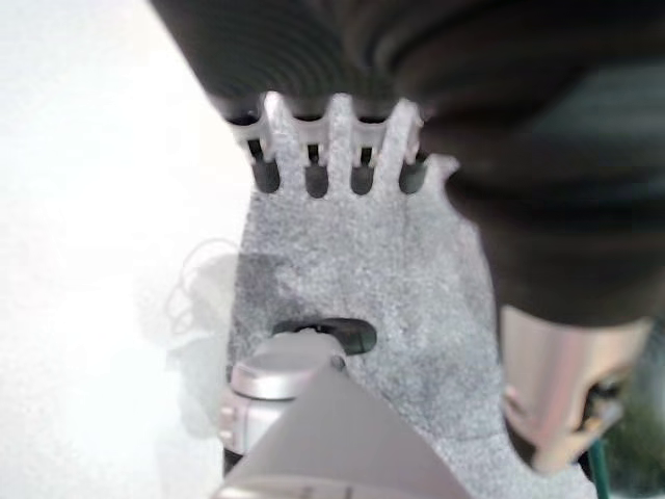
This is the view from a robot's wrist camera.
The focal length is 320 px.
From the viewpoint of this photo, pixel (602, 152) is 4 centimetres away.
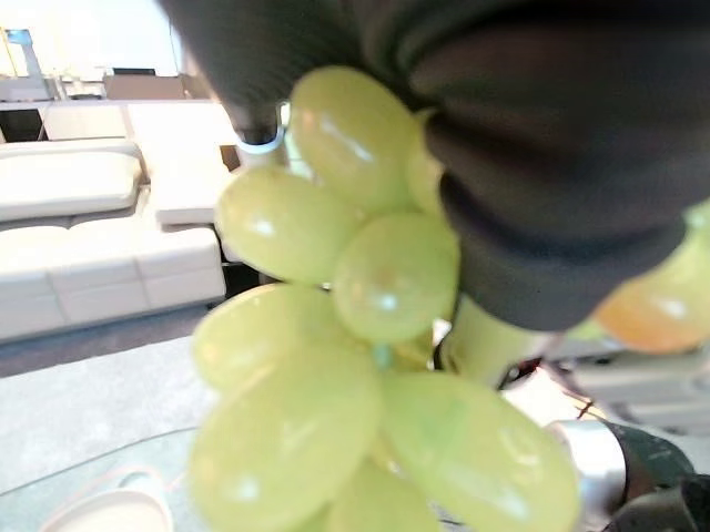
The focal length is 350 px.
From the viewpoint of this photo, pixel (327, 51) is 7 centimetres away.
